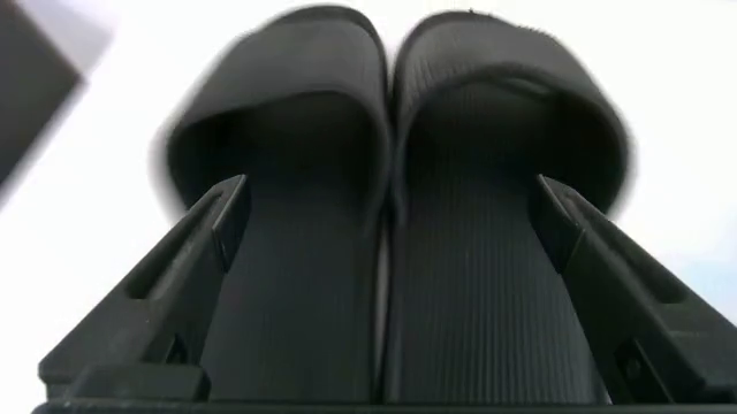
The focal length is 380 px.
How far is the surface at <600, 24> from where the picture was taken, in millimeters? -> 246 mm
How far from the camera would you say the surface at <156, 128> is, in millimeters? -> 261 mm
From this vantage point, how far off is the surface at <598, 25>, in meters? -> 0.246 m
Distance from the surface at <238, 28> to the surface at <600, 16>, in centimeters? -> 25.2 cm
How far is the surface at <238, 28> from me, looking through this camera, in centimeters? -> 27.5 cm
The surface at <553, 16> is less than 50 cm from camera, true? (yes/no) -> Yes
